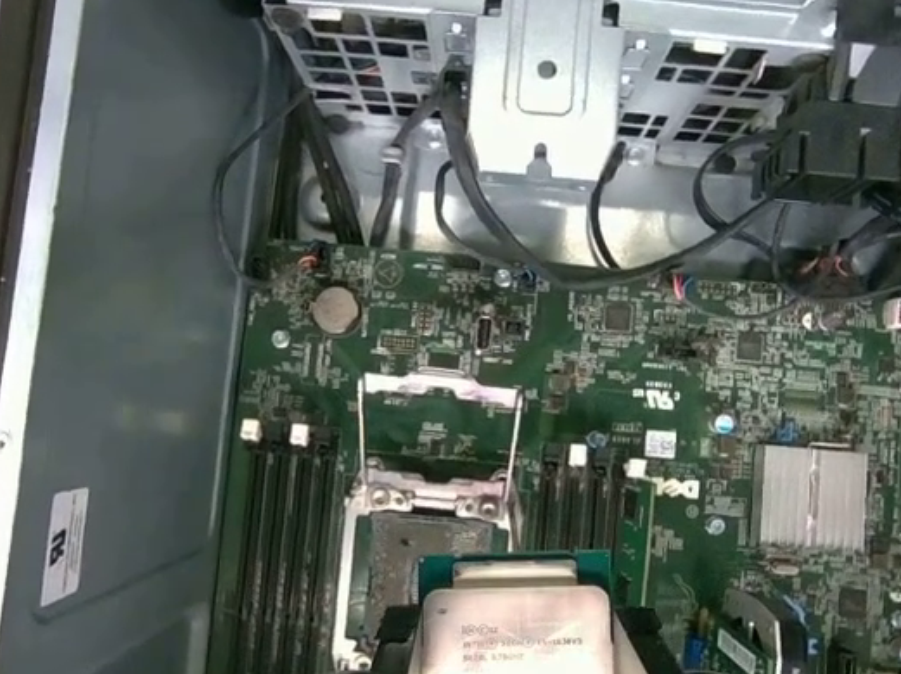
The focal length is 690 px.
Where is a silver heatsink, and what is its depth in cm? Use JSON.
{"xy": [811, 489], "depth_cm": 28.4}
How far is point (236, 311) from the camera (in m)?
0.294
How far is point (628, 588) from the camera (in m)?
0.285
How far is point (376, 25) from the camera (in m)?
0.238
